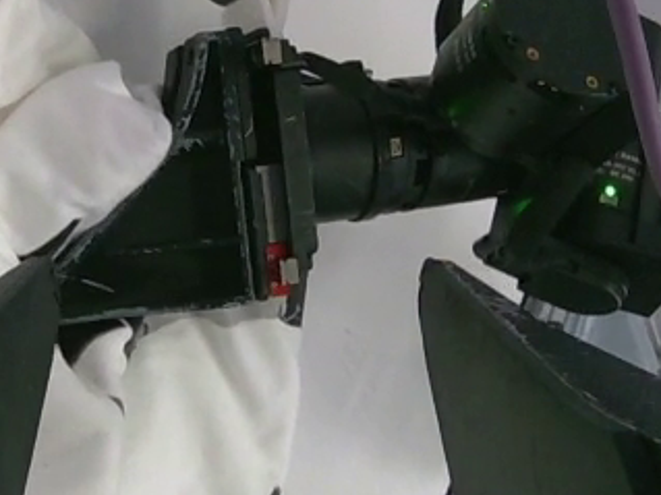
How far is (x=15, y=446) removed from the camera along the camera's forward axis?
0.120m

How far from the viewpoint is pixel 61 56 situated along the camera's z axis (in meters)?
0.286

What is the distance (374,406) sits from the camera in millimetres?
510

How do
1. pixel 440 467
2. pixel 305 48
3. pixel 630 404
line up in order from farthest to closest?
pixel 440 467
pixel 305 48
pixel 630 404

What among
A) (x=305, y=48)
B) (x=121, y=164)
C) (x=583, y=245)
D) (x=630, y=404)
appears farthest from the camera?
(x=305, y=48)

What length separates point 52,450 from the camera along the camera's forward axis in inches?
11.17

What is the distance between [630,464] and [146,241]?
0.234 metres

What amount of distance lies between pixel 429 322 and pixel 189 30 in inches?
10.68

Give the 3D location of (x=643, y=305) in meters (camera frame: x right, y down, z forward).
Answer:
(0.127, 0.023, 0.349)

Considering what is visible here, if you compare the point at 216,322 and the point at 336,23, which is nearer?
the point at 216,322

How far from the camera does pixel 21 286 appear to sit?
0.123 meters

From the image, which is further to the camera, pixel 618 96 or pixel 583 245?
pixel 583 245

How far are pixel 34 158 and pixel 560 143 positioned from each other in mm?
185

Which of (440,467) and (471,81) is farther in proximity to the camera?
(440,467)

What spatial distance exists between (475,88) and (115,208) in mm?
132

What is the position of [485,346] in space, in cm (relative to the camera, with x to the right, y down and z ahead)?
(2.1, 1.3, 11.4)

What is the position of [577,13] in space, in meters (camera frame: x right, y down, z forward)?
(0.082, -0.079, 0.276)

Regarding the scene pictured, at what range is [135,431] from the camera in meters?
0.335

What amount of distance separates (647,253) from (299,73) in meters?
0.146

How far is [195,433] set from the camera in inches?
14.19

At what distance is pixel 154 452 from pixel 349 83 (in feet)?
0.566

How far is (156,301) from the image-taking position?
29.2cm

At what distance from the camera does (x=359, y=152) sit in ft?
0.986
